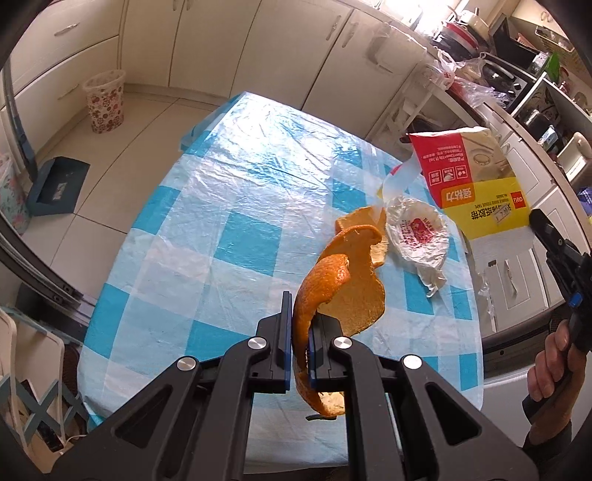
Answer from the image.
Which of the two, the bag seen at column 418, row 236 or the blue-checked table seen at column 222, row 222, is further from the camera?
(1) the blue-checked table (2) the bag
2
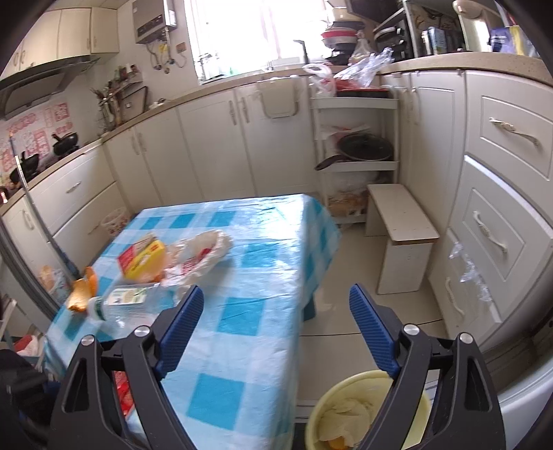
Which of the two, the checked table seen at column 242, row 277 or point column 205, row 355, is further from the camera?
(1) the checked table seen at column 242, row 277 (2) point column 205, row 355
1
